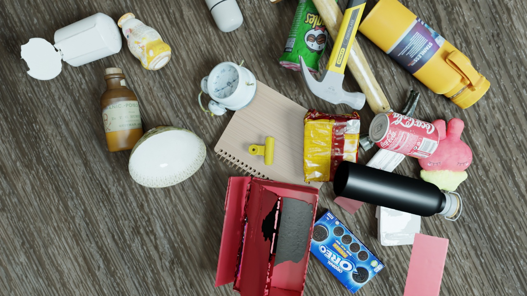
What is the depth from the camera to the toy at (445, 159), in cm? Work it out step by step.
Edges: (452, 118), (452, 191)
Real size across the view ≈ 13.1 cm
Size in pixels = 191 - 118 = 73 px
Focal length ≈ 380 px
Depth = focal length × real size / size in pixels = 380 × 13.1 / 73 = 68.2 cm
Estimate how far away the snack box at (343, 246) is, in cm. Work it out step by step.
Edges: (314, 223), (370, 279)
Real size across the view ≈ 15.1 cm
Size in pixels = √((370 - 314)² + (279 - 223)²) = 79 px
Depth = focal length × real size / size in pixels = 380 × 15.1 / 79 = 72.6 cm
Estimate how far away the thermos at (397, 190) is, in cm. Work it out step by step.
Edges: (334, 176), (462, 208)
Real size across the view ≈ 22.7 cm
Size in pixels = √((462 - 334)² + (208 - 176)²) = 132 px
Depth = focal length × real size / size in pixels = 380 × 22.7 / 132 = 65.3 cm
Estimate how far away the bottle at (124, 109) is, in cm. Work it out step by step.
Edges: (113, 67), (126, 150)
Real size across the view ≈ 16.0 cm
Size in pixels = √((126 - 113)² + (150 - 67)²) = 84 px
Depth = focal length × real size / size in pixels = 380 × 16.0 / 84 = 72.4 cm
